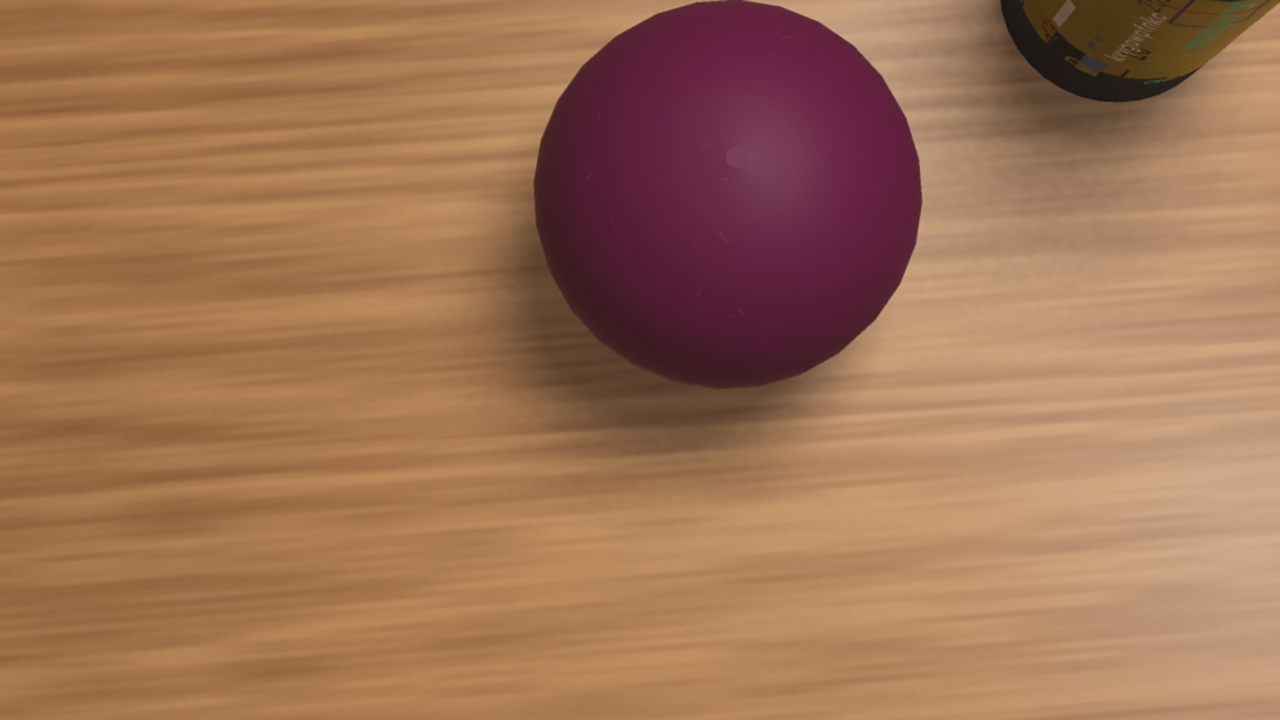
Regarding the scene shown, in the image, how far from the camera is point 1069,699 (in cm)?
34.7

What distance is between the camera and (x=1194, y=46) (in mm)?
317

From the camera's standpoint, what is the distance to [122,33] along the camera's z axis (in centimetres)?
35.9

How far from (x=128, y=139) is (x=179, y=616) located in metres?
0.09

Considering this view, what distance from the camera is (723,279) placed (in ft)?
0.96

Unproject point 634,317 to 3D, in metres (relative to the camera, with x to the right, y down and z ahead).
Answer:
(-0.001, -0.007, 0.303)

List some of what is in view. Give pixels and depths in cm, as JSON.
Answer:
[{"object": "ball", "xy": [727, 194], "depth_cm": 28.9}]

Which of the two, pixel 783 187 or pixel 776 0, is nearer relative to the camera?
pixel 783 187

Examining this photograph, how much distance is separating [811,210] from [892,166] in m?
0.02

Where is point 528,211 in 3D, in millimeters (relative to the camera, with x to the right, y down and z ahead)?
(-21, -28, 356)

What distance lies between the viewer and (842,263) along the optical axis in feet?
0.97

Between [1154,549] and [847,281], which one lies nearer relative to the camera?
[847,281]

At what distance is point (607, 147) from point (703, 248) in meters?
0.02

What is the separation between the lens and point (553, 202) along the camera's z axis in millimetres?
307

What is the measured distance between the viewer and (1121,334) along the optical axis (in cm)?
35.4

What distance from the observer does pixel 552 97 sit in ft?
1.18

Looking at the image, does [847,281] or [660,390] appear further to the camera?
[660,390]

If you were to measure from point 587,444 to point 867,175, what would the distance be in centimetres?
8.5
